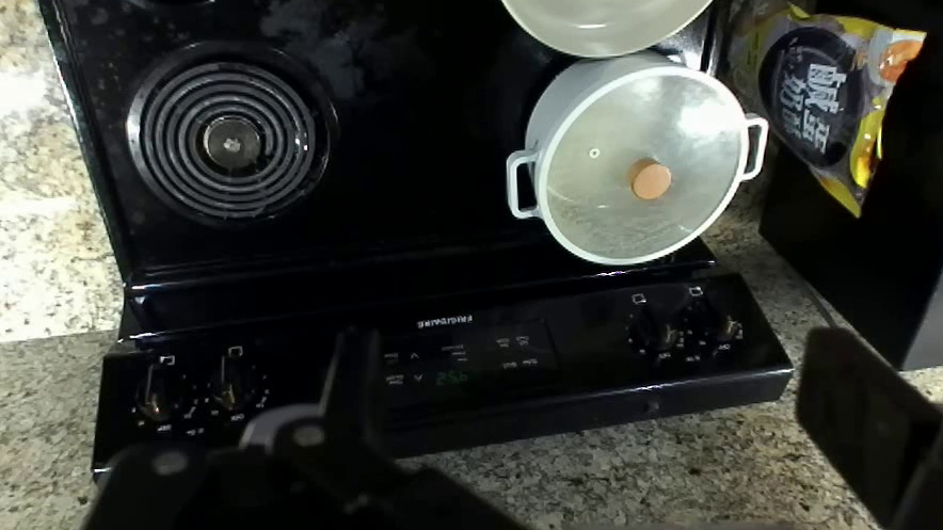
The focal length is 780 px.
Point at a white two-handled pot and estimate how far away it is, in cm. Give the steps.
Location: (644, 142)
Edge pixels: (575, 253), (690, 70)
Size in the image = sqrt((690 - 575)^2 + (253 - 70)^2) = 216 px
Actual size: about 22.6 cm
Depth = focal length * actual size / size in the image = 780 * 22.6 / 216 = 81.6 cm
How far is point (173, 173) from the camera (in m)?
0.853
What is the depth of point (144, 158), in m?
0.838
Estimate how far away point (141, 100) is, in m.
0.809
